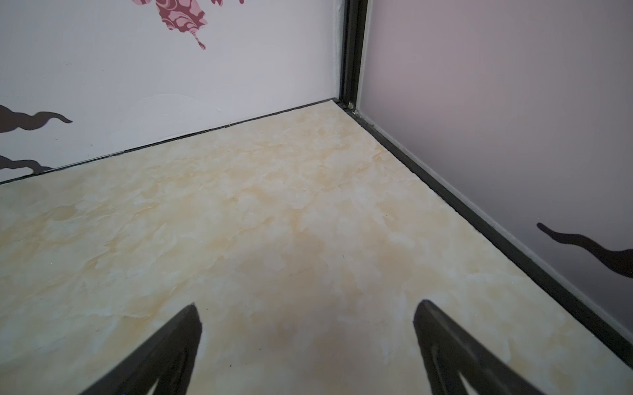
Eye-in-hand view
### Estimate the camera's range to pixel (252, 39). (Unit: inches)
15.2in, roughly.

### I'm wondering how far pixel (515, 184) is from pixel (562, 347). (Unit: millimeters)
About 157mm apart.

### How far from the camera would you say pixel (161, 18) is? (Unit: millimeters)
It's about 329mm away.

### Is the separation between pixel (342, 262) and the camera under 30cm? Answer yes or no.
yes

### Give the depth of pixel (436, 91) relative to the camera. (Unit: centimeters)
Close to 31.6cm.

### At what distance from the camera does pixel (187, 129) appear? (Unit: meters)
I'd say 0.414m.

